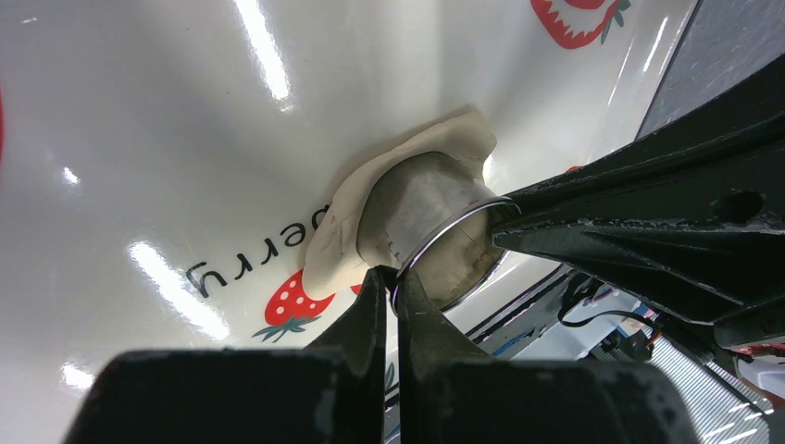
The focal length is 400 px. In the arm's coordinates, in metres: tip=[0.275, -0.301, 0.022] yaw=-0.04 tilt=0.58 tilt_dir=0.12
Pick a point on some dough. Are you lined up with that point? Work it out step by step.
Dough: at (338, 222)
Spot straight below the gripper: (366, 239)
Gap right in the image: about -0.013 m
Gap up in the image: about 0.022 m
Image right, in the arm's axes = (cos(yaw), sin(yaw)) = (cos(-0.04), sin(-0.04)) = (0.999, -0.040)
Image up, in the arm's axes = (-sin(yaw), cos(yaw)) = (0.040, 0.999)
Move = gap right * image right + gap up * image up = -0.013 * (0.999, -0.040) + 0.022 * (0.040, 0.999) = (-0.012, 0.022) m
New position = tip + move = (0.275, -0.301) + (-0.012, 0.022) = (0.263, -0.279) m
Distance to move = sqrt((-0.012)^2 + 0.022^2) = 0.025 m
Lined up (within 0.02 m)? 0.025 >= 0.02, so no
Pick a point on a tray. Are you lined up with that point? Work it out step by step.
Tray: at (139, 111)
Spot straight below the gripper: (366, 239)
Gap right in the image: about -0.053 m
Gap up in the image: about 0.076 m
Image right, in the arm's axes = (cos(yaw), sin(yaw)) = (cos(-0.04), sin(-0.04)) = (0.999, -0.040)
Image up, in the arm's axes = (-sin(yaw), cos(yaw)) = (0.040, 0.999)
Move = gap right * image right + gap up * image up = -0.053 * (0.999, -0.040) + 0.076 * (0.040, 0.999) = (-0.050, 0.078) m
New position = tip + move = (0.275, -0.301) + (-0.050, 0.078) = (0.225, -0.223) m
Distance to move = sqrt((-0.050)^2 + 0.078^2) = 0.093 m
Lined up (within 0.02 m)? 0.093 >= 0.02, so no
